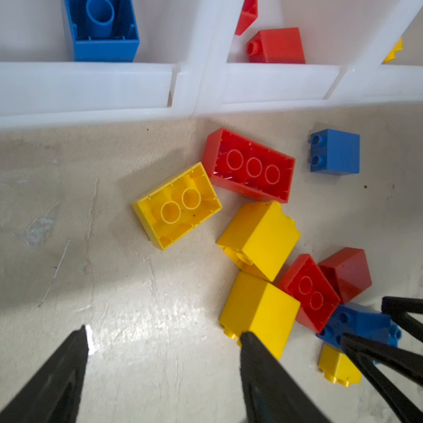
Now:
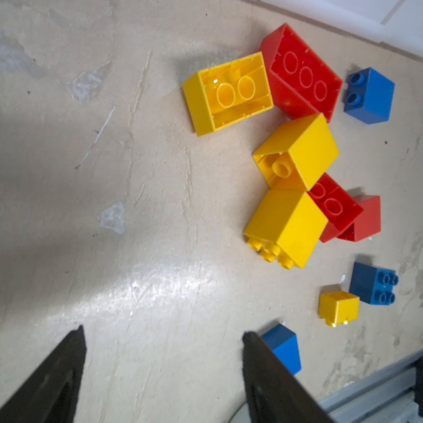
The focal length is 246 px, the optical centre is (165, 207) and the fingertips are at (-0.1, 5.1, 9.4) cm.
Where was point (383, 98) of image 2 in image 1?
[349, 153]
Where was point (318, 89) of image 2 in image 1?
[269, 174]
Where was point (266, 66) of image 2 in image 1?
[208, 172]
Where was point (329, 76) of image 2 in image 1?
[280, 158]
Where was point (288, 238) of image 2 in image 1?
[259, 330]
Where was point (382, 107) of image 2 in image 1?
[349, 162]
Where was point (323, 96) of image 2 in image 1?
[276, 178]
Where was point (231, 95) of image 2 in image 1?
[176, 210]
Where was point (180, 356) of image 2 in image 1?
out of view
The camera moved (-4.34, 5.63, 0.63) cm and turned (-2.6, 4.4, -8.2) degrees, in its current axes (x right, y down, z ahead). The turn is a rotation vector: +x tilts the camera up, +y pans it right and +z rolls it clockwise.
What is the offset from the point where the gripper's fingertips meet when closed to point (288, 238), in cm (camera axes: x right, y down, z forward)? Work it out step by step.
Match in image 1: (259, 330)
Lens distortion: small
With the camera's turn undone = (259, 330) rotated by (2.6, -4.4, 8.2) degrees = (219, 324)
Parallax in y = 324 - 238 = 86 px
Pixels from centre = 324 - 207 = 117 px
Depth = (focal length · move down - pixels from centre · move ahead) / parallax = (246 · 5.63 - 117 · 0.63) / 86 = (1384.98 - 73.71) / 86 = 1311.27 / 86 = 15.2 cm
Right of the camera ≈ 7.7 cm
Down from the camera ≈ 1.8 cm
Offset = (right, down, depth) - fingertips = (7.7, 1.8, 15.2) - (-0.1, 5.1, 9.4) = (7.8, -3.3, 5.8) cm
Between the fingers? no
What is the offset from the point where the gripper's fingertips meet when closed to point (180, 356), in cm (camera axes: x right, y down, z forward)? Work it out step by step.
Match in image 1: out of view, so can't triangulate
Depth ≈ 16.9 cm
Right of the camera ≈ 1.1 cm
Down from the camera ≈ 9.6 cm
Offset = (right, down, depth) - fingertips = (1.1, 9.6, 16.9) - (-0.1, 5.1, 9.4) = (1.2, 4.5, 7.5) cm
Between the fingers? no
